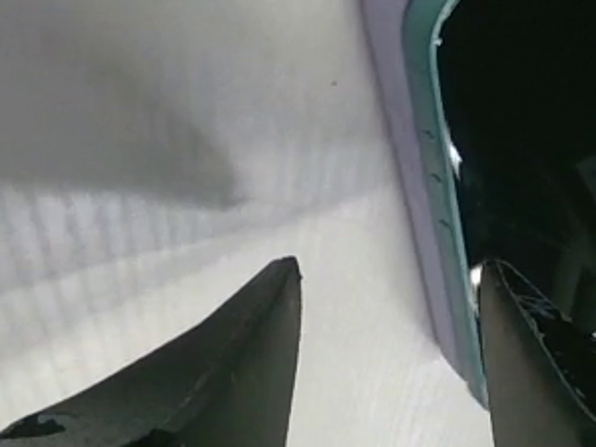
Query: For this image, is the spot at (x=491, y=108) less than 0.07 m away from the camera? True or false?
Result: False.
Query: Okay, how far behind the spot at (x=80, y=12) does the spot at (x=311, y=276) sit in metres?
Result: About 0.066 m further away.
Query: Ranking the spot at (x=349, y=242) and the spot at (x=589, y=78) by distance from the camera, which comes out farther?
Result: My answer is the spot at (x=349, y=242).
